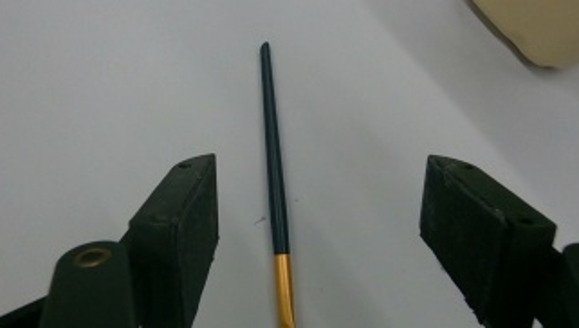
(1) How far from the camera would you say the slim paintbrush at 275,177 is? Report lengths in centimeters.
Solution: Estimated at 18.9 cm.
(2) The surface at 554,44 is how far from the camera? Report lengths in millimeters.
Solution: It's about 198 mm away.
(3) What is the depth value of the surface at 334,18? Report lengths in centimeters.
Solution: Close to 22.0 cm.
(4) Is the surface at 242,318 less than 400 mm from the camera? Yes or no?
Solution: yes
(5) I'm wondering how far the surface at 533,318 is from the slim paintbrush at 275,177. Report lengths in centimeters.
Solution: That's roughly 12.8 cm.
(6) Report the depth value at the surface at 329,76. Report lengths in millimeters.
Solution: 210 mm from the camera.
